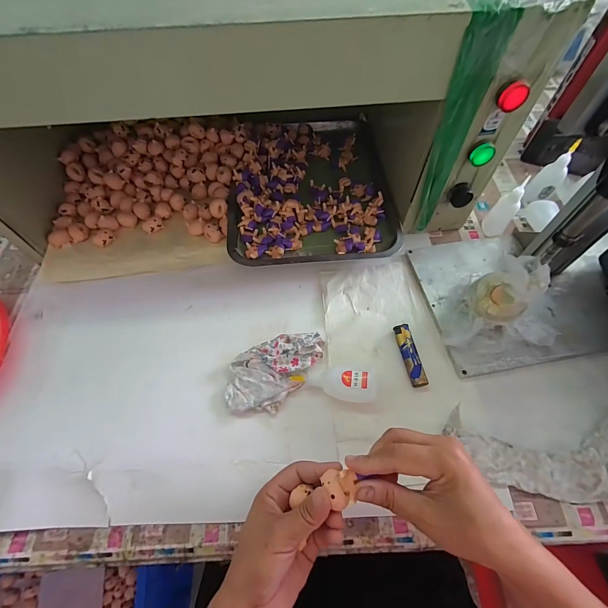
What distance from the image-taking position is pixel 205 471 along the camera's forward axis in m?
0.34

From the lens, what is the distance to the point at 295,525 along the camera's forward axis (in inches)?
10.17

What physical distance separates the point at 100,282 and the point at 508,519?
55.1 cm

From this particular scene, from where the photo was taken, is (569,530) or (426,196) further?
(426,196)

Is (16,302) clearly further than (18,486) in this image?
Yes

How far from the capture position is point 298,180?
54.6 cm

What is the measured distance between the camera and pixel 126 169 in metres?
0.53

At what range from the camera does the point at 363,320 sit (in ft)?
1.44

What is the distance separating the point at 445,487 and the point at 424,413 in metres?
0.14

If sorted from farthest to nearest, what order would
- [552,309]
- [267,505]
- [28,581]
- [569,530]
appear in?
1. [28,581]
2. [552,309]
3. [569,530]
4. [267,505]

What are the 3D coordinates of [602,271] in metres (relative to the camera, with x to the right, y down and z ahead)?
(0.418, -0.045, 0.444)

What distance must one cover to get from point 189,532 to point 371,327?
1.014 feet

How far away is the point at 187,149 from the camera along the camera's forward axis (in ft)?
1.73

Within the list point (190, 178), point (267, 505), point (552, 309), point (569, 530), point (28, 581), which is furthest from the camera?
point (28, 581)

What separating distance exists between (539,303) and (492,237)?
125 mm

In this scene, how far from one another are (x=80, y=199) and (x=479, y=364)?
643mm

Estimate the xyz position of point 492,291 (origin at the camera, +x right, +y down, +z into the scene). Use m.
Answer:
(0.233, -0.016, 0.391)

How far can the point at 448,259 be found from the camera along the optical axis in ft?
1.57

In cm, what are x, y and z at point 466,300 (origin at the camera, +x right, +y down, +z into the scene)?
(21.4, -0.5, 41.7)

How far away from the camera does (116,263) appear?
1.607 ft

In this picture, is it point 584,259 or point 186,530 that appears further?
point 584,259

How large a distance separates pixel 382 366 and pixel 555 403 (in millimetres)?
210

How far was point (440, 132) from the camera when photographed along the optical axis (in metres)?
0.36
